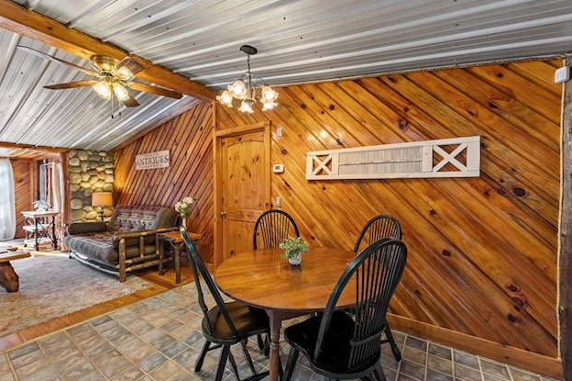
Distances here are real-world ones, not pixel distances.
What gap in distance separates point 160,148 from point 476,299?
5456mm

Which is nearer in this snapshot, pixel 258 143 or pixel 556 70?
pixel 556 70

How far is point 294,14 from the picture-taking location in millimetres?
1735

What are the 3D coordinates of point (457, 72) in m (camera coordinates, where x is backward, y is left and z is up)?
(-2.15, -1.47, 1.00)

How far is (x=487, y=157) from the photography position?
6.69ft

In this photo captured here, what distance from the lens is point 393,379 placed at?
1.77 metres

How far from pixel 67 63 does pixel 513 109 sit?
3.65 m

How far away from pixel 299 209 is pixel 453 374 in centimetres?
200

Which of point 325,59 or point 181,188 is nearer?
point 325,59

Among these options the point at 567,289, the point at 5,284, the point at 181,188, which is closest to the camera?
the point at 567,289

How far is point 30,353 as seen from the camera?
2033 mm

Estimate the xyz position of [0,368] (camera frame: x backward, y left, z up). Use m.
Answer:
(-1.88, 2.12, -1.32)

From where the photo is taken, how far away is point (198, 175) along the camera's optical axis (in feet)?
14.6

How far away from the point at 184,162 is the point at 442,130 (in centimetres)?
409

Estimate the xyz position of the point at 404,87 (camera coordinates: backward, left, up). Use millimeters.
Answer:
(-2382, -1126, 973)

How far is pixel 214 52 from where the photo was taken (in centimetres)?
246

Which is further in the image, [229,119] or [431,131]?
[229,119]

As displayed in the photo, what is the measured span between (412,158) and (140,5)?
248cm

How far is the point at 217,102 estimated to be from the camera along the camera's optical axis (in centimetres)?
394

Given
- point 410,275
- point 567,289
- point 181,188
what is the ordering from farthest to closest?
point 181,188 > point 410,275 > point 567,289

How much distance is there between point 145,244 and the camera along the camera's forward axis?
13.2 feet

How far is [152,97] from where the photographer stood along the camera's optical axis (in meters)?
3.88

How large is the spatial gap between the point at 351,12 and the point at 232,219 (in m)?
3.07
